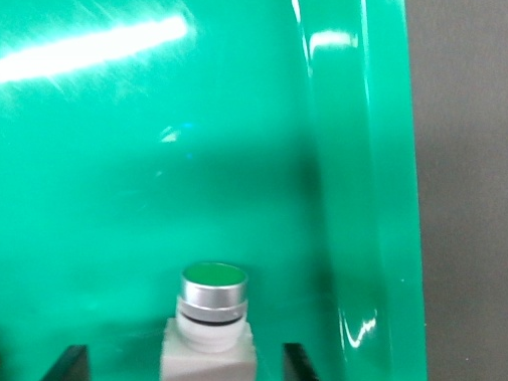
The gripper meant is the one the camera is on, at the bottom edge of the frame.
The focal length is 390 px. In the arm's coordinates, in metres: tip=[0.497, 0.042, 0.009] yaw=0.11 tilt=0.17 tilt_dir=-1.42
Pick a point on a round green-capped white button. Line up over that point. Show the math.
Round green-capped white button: pixel (208, 334)
Where the gripper would land: (186, 374)
Offset right in the picture ≈ 0.010 m
Offset up in the picture ≈ 0.025 m
Picture right, in the arm's axes = (cos(yaw), sin(yaw)) = (cos(0.11), sin(0.11)) = (0.994, 0.110)
Picture up, in the arm's axes = (-sin(yaw), cos(yaw)) = (-0.110, 0.994)
Move = offset right · picture right + offset up · picture up = 0.010 · (0.994, 0.110) + 0.025 · (-0.110, 0.994) = (0.007, 0.026) m
New position = tip + move = (0.497, 0.042) + (0.007, 0.026) = (0.504, 0.068) m
Distance to move = √(0.007² + 0.026²) = 0.027 m
Lined up already (within 0.02 m)? 0.027 ≥ 0.02, so no
